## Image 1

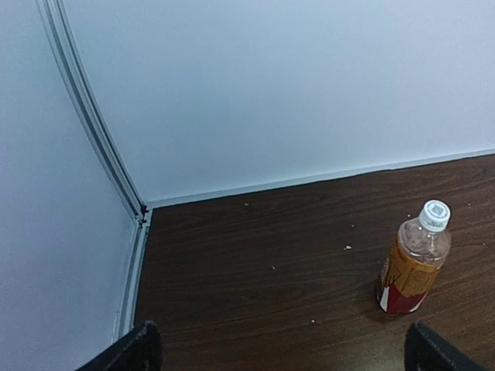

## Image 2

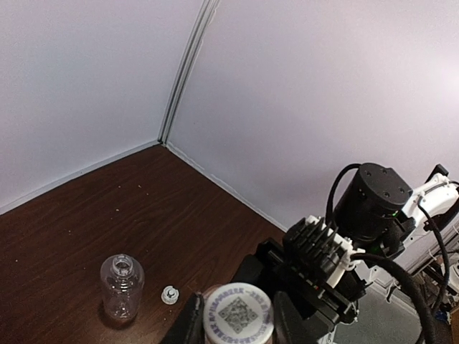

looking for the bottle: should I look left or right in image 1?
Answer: right
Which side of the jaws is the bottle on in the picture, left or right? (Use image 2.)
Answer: left
